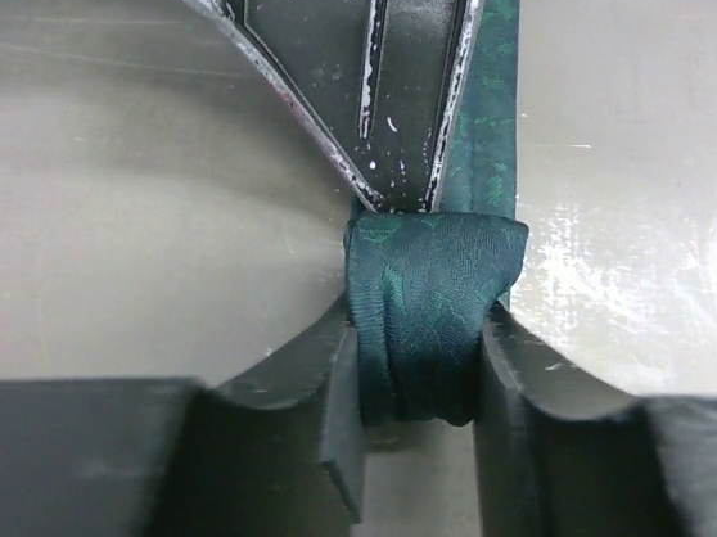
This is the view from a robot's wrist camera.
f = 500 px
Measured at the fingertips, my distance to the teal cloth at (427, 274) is 4 centimetres.
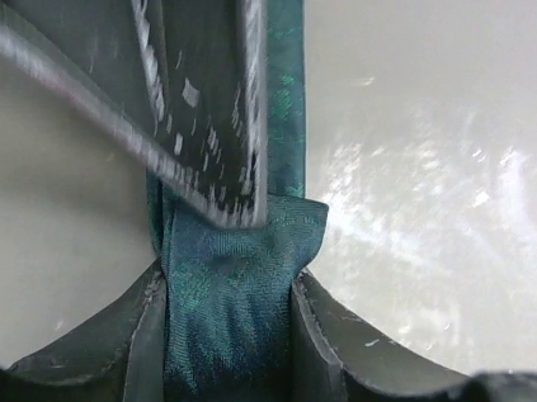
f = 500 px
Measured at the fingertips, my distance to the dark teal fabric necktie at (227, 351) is 4 centimetres.
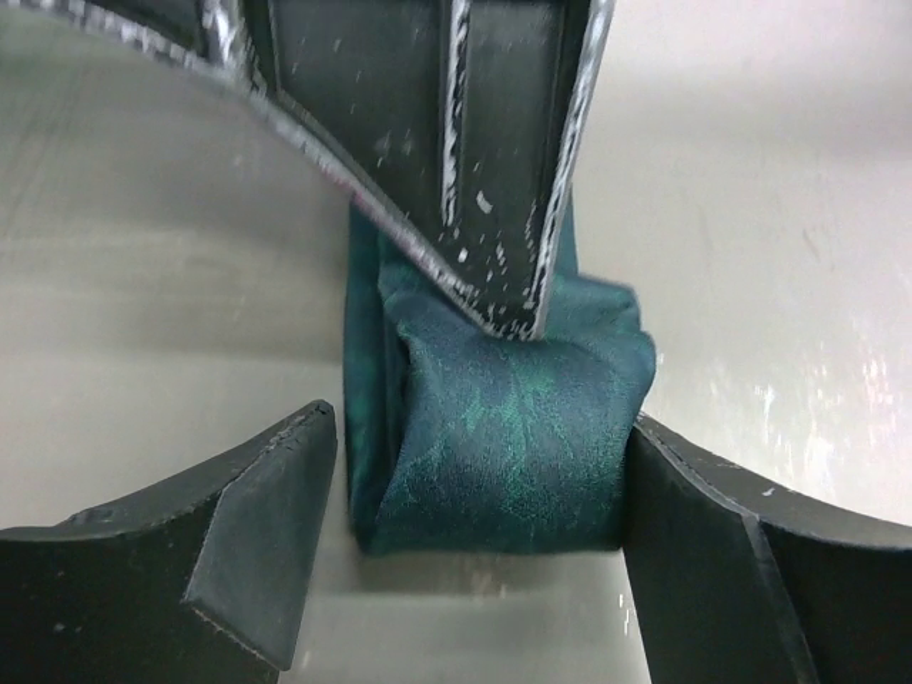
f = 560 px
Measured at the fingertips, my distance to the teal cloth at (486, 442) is 4 centimetres.
